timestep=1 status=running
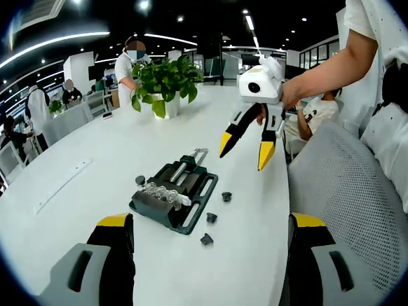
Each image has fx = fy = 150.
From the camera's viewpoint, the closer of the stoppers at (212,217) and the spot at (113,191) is the stoppers at (212,217).
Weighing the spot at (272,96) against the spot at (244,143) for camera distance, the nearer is the spot at (272,96).
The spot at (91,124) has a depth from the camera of 78.9 cm.
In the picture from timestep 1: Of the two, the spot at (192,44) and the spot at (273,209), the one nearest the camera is the spot at (273,209).
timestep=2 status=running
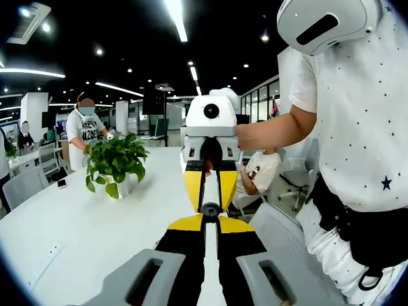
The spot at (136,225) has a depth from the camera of 45.8 cm.
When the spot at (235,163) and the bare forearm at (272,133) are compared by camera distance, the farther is the bare forearm at (272,133).
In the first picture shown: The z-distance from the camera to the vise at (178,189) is 24.0 cm.
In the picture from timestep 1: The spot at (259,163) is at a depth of 22.9 cm.
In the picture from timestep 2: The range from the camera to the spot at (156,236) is 42.0 cm.
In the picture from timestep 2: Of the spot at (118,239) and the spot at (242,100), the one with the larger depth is the spot at (242,100).
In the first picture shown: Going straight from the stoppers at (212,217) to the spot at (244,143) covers 29.3 cm.
